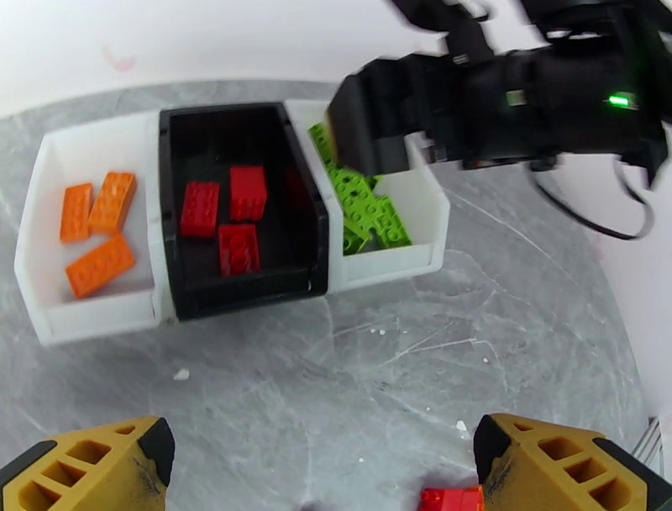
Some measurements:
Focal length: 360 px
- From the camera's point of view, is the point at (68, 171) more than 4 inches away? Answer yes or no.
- yes
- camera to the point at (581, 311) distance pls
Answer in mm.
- around 406 millimetres
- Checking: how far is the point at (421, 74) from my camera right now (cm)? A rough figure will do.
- around 15 centimetres
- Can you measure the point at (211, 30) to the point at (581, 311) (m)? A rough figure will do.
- around 0.66 metres
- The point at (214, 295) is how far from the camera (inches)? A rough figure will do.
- around 10 inches
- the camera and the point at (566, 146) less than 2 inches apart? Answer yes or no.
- no
